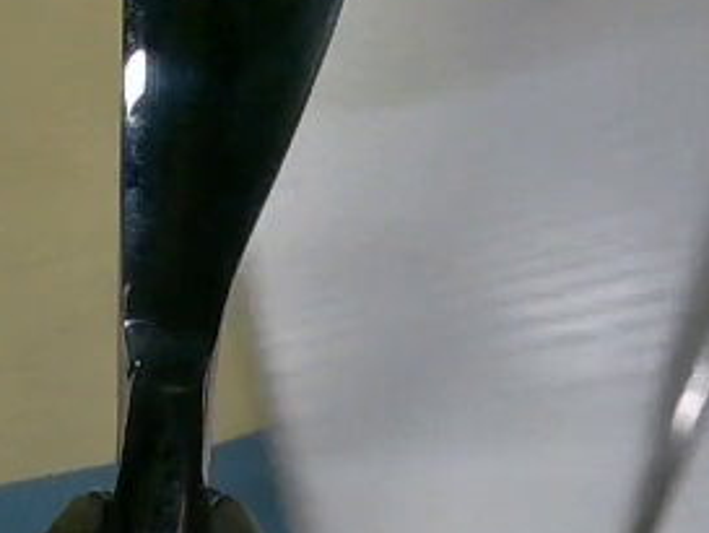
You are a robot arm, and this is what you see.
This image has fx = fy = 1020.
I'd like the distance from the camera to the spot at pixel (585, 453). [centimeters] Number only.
23.4
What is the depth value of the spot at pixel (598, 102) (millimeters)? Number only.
207
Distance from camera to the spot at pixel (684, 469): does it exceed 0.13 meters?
yes
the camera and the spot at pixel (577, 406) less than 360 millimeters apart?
yes
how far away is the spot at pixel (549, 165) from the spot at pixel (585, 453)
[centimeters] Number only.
6.7
